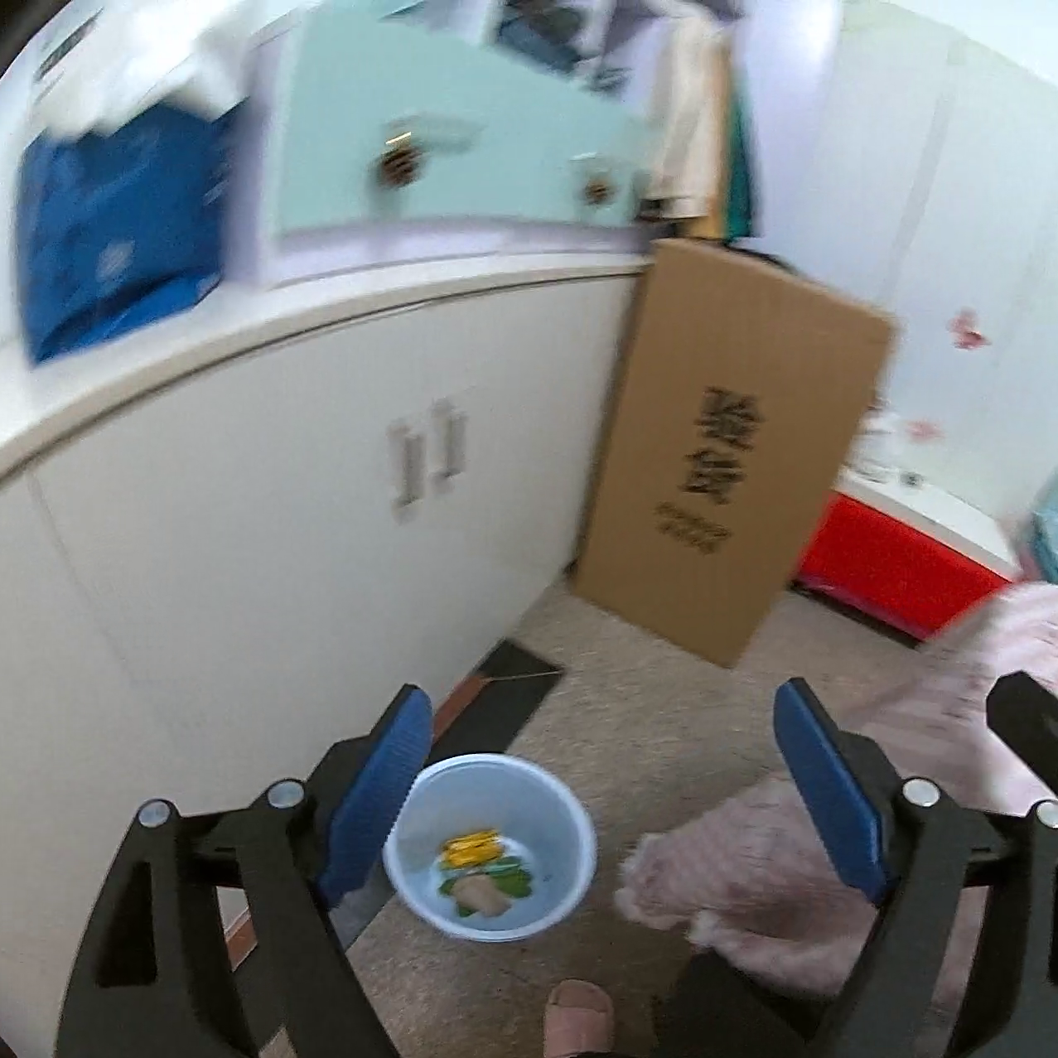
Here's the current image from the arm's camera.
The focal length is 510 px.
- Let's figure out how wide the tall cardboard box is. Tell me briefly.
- Looks like 42.9cm.
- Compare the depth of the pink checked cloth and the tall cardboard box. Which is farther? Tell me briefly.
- The tall cardboard box sits farther back.
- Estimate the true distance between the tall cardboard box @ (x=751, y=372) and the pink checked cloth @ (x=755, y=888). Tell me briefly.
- About 75.4cm.
